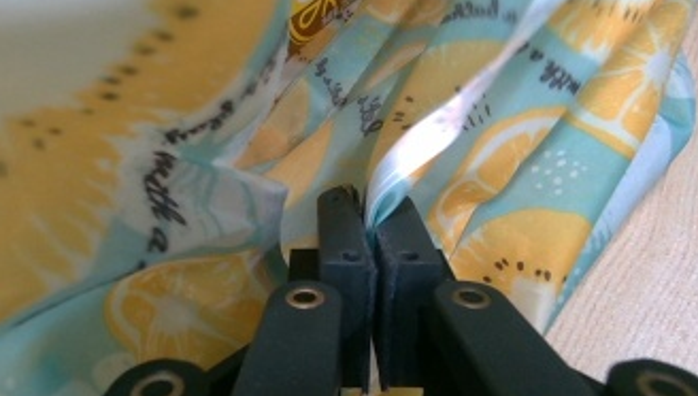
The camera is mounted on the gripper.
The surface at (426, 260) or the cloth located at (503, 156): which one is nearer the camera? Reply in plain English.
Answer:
Between the surface at (426, 260) and the cloth located at (503, 156), the one closer to the camera is the surface at (426, 260).
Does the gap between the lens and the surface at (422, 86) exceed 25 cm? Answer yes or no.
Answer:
no
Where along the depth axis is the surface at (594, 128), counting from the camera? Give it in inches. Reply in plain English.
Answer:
The estimated depth of the surface at (594, 128) from the camera is 4.2 in.
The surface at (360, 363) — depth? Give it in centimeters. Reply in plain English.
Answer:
The estimated depth of the surface at (360, 363) from the camera is 8.0 cm.
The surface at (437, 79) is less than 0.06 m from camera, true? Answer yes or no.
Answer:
no
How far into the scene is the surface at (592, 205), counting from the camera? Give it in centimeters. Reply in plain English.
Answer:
The surface at (592, 205) is at a depth of 10.4 cm.
